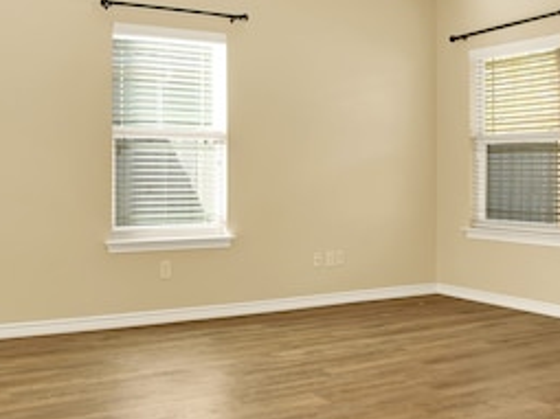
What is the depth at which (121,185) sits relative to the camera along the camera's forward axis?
4975 mm

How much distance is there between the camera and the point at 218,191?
5.39m

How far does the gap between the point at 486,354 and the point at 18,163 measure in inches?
126

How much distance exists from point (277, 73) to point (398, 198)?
1.63 m

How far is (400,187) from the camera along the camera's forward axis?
6343mm

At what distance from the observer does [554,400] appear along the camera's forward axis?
3495 millimetres

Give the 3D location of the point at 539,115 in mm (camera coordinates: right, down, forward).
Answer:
(2013, -746, 5730)

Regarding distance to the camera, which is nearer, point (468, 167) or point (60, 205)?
point (60, 205)

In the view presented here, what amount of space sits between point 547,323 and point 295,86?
8.52 feet

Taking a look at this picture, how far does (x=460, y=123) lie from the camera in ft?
20.7

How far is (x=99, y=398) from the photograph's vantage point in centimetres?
332

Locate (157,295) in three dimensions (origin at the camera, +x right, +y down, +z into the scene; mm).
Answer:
(-915, 628, 5065)

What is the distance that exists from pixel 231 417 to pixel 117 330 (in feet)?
6.34

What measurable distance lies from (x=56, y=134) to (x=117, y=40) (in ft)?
2.79

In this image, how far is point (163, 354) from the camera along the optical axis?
4.18 meters

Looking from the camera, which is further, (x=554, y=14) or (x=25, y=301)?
(x=554, y=14)

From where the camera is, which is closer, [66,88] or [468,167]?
[66,88]

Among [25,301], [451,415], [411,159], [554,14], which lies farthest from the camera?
[411,159]

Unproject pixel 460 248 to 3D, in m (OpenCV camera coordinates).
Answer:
(1.57, 0.35, 6.38)

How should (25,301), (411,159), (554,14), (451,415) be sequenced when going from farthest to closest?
(411,159) > (554,14) > (25,301) > (451,415)

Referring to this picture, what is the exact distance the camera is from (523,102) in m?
5.85

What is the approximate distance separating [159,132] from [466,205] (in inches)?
112

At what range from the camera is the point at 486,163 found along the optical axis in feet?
20.4
